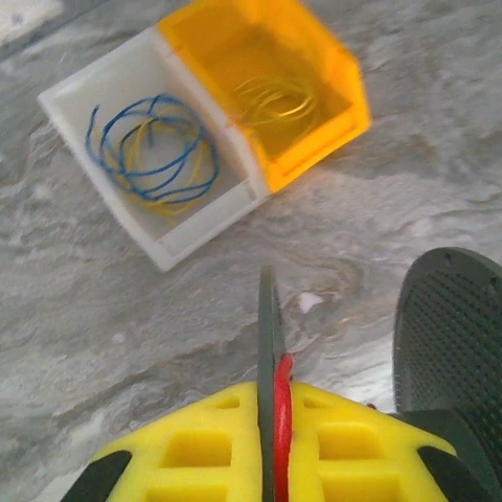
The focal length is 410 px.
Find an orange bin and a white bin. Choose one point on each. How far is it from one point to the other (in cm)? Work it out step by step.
Orange bin: pixel (242, 46), depth ≈ 44.3 cm
White bin: pixel (141, 68), depth ≈ 37.9 cm
Gap across the image ≈ 10.4 cm
Depth gap = 44.3 - 37.9 = 6.4 cm
Straight-line distance = √(gap across the image² + depth gap²) = √(10.4² + 6.4²) = 12.2 cm
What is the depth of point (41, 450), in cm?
35.7
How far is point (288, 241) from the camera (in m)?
0.40
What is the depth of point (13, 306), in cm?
38.8
